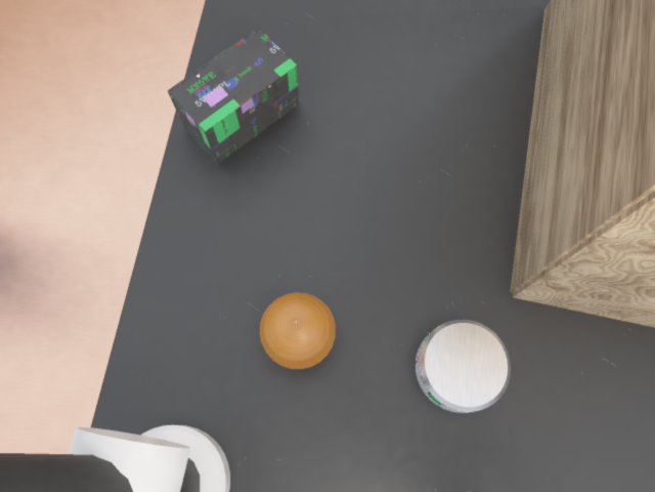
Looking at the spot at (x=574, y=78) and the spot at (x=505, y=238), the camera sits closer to the spot at (x=574, y=78).
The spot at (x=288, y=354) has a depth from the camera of 51.5 cm.
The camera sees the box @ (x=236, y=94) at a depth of 57.6 cm.
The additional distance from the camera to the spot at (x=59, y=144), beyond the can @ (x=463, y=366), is 98.7 cm.
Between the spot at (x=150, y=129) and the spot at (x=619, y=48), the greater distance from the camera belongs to the spot at (x=150, y=129).
